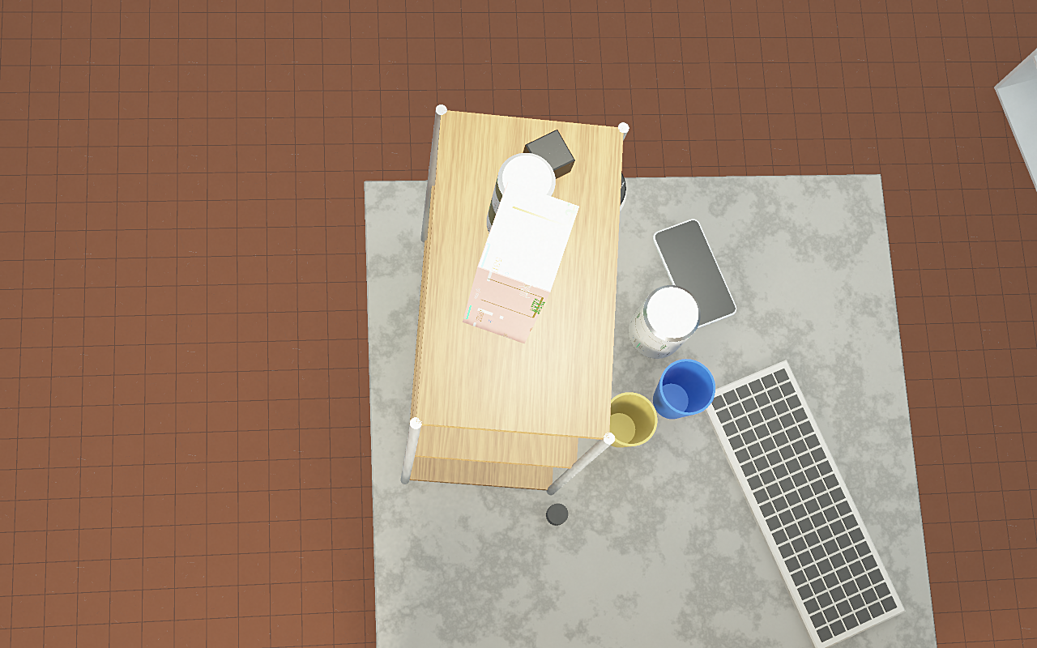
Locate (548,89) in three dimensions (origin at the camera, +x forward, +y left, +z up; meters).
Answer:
(2.835, -0.064, 0.492)

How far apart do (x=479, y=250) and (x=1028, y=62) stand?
189.3cm

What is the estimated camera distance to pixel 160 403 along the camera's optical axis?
2597mm

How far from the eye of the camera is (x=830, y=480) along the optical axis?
1767 mm

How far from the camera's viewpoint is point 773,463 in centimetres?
176.5

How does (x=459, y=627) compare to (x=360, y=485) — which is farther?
(x=360, y=485)

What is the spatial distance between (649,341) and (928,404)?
1238 millimetres

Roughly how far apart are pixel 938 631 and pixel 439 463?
4.518ft

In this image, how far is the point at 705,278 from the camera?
71.81 inches

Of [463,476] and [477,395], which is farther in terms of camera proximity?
[463,476]

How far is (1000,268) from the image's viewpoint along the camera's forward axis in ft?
9.342

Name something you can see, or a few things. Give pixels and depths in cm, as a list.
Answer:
- cube [552, 152]: 133.7 cm
- cap [556, 514]: 171.8 cm

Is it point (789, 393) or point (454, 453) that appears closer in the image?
point (454, 453)

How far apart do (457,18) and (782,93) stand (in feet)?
2.331

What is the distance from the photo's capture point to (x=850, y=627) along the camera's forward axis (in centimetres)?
172.5

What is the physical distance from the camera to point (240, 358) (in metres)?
2.634

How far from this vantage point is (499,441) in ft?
4.989

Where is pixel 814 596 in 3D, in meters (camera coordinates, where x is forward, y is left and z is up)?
(1.732, -0.380, -0.349)
